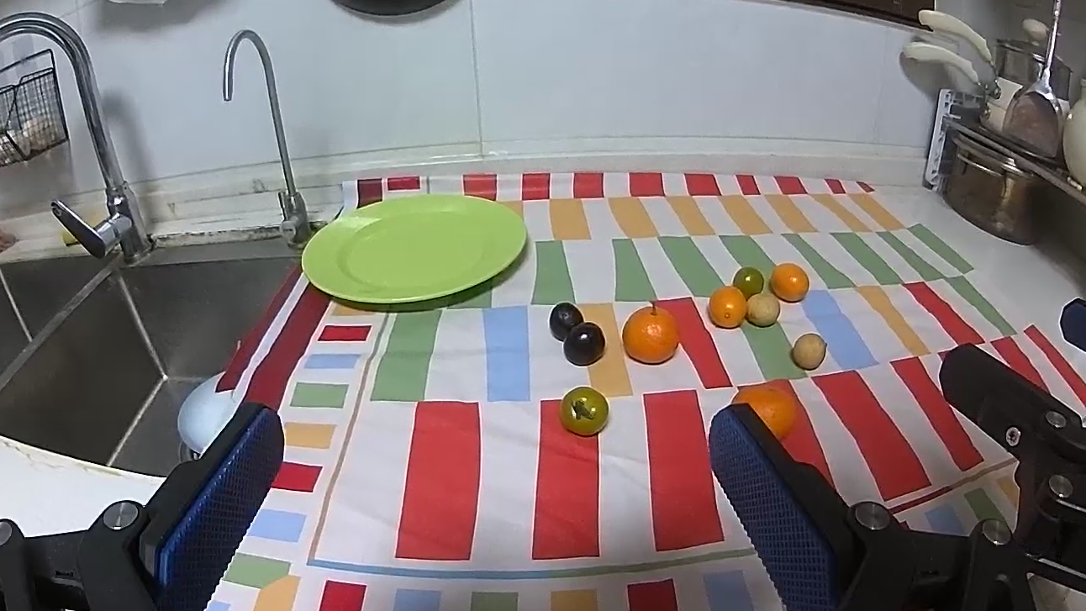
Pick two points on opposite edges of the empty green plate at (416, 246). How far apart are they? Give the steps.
Physical size ≈ 22.0 cm
Opposite edges: (301, 261), (527, 235)
Apparent size = sqrt((527 - 301)^2 + (261 - 235)^2) = 227 px
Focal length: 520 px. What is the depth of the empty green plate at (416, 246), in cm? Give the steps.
Depth = focal length * physical size / apparent size = 520 * 22.0 / 227 = 50.4 cm
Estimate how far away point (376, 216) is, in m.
0.567
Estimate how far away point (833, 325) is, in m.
0.362
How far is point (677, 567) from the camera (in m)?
0.211
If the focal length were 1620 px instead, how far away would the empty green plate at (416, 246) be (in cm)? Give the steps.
Depth = focal length * physical size / apparent size = 1620 * 22.0 / 227 = 157.0 cm
